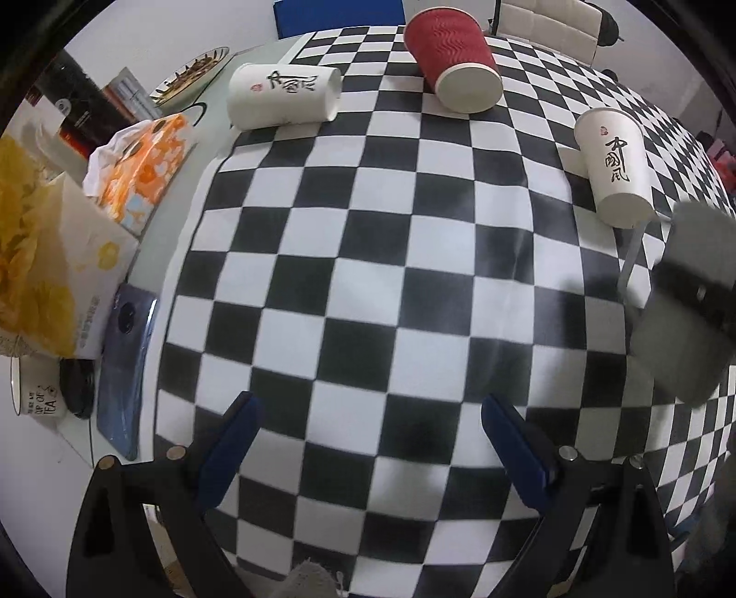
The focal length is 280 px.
**Please tell me the depth of the surface at (447, 438) as seen from the camera. [cm] Just the number.**
15.1

**Depth of the checkered cloth near (368, 258) from the viewer, in cm? Just the number. If something is missing from the image, reply "null".**
18.1

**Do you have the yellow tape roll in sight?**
no

